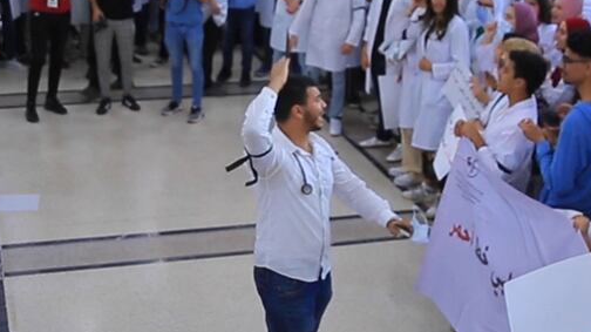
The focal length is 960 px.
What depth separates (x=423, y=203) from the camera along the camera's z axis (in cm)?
729

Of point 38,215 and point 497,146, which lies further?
point 38,215

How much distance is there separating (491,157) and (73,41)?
7.42 meters

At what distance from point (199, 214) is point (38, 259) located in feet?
4.24

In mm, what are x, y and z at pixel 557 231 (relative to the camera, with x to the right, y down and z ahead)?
(1118, 281, 4178)

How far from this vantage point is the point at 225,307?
5.62 m

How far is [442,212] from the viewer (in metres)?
5.08

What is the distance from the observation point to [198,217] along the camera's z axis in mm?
6881

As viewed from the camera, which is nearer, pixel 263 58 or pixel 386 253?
pixel 386 253

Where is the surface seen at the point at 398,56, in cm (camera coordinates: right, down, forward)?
(79, -85, 750)

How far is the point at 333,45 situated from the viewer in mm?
8531

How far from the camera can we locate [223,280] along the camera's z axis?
5.95 meters

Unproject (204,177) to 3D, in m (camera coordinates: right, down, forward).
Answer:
(-0.73, 0.09, 7.61)

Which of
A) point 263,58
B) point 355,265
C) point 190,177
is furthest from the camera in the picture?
point 263,58

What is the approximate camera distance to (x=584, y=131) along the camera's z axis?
4.68m

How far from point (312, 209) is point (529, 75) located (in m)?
1.79

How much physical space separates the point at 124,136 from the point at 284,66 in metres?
4.90

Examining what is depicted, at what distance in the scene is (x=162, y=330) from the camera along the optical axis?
17.5ft

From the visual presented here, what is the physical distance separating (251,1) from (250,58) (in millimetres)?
696

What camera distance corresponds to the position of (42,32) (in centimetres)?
858

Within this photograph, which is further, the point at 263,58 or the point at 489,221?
the point at 263,58

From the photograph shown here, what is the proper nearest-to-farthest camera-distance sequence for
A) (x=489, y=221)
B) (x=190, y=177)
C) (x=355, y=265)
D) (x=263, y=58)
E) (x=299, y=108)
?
(x=299, y=108) → (x=489, y=221) → (x=355, y=265) → (x=190, y=177) → (x=263, y=58)

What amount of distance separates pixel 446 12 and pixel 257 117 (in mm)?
3705
